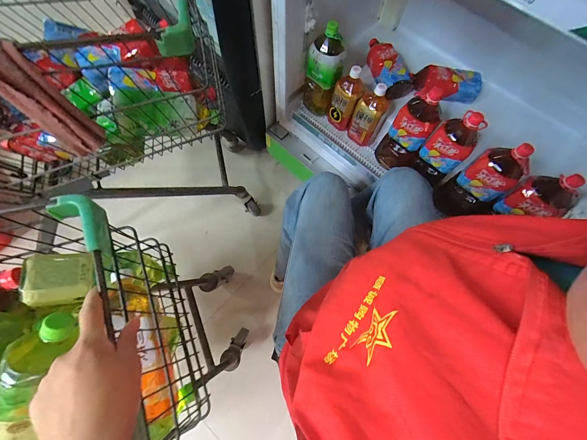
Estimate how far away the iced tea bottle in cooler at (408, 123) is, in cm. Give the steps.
Endpoints: (439, 88), (384, 167)
True size ≈ 28.6 cm
Size in the image = √((439 - 384)² + (167 - 88)²) = 96 px
Focal length ≈ 260 px
Distance from the camera = focal length × true size / size in the image = 260 × 28.6 / 96 = 77.5 cm
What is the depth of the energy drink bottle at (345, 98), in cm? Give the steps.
Endpoints: (359, 66), (332, 125)
True size ≈ 21.6 cm
Size in the image = √((359 - 332)² + (125 - 66)²) = 65 px
Distance from the camera = focal length × true size / size in the image = 260 × 21.6 / 65 = 86.4 cm
